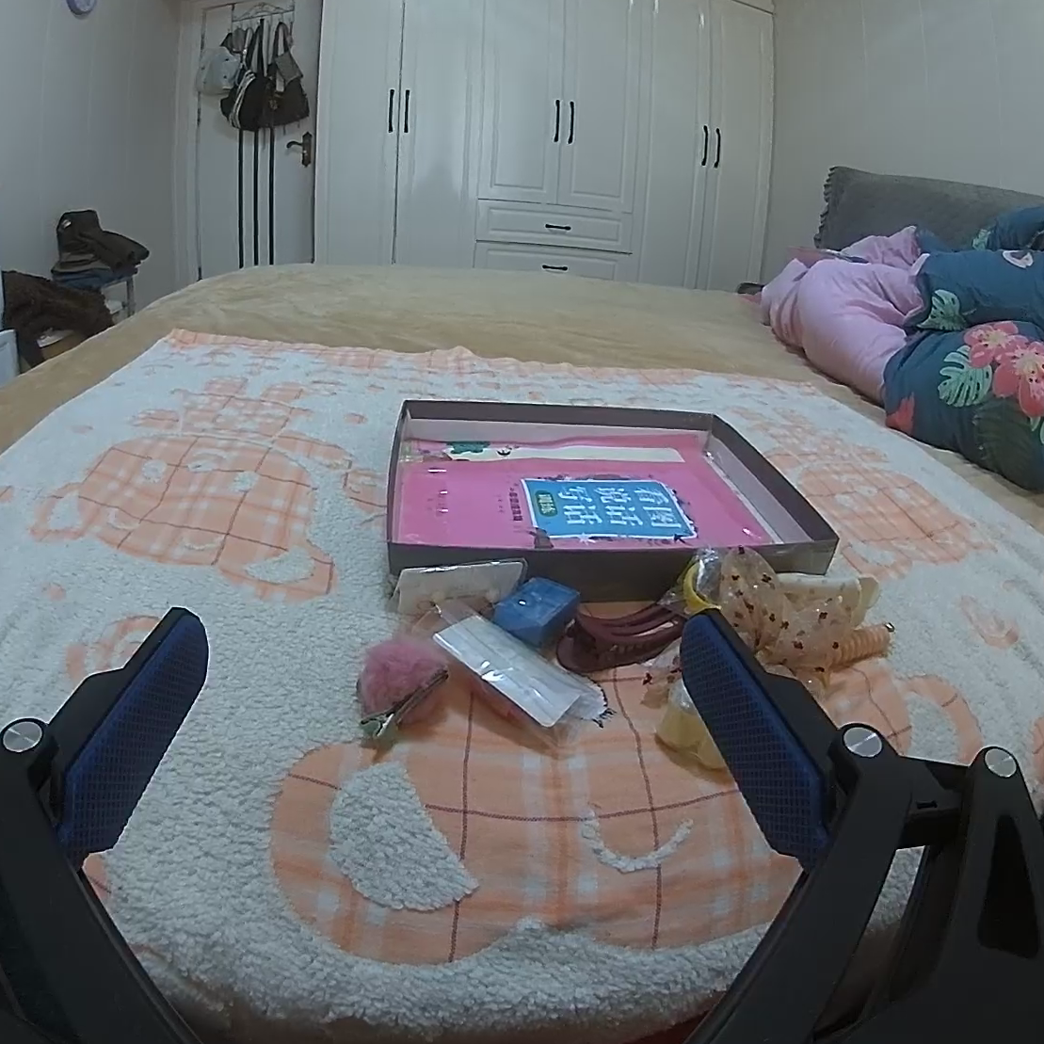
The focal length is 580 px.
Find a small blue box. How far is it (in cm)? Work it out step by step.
Position in the image: (537, 613)
Edge pixels: (512, 593), (566, 626)
Apparent size = sqrt((566 - 512)^2 + (626 - 593)^2) = 63 px
Physical size ≈ 3.3 cm
Depth = focal length * physical size / apparent size = 580 * 3.3 / 63 = 30.4 cm
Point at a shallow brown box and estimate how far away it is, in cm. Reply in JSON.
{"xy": [804, 544], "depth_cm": 32.0}
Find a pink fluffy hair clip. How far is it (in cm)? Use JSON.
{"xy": [401, 676], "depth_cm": 23.4}
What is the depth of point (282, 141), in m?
2.88
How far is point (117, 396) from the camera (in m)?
0.58
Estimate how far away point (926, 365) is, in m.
0.62
